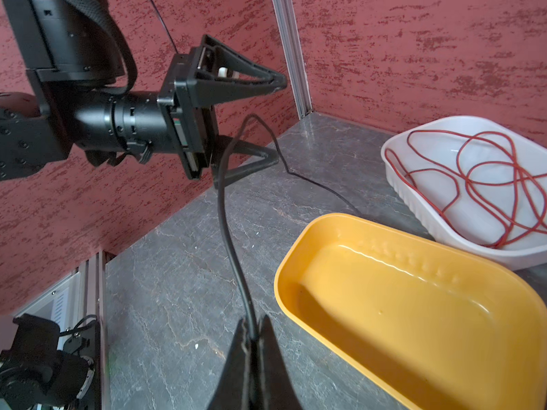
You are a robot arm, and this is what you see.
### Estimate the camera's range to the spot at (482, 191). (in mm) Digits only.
390

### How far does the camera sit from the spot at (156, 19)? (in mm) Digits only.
456

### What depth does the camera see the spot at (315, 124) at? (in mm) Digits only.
675

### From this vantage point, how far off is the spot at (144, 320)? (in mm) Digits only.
415

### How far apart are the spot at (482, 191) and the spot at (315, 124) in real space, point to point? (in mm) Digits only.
400

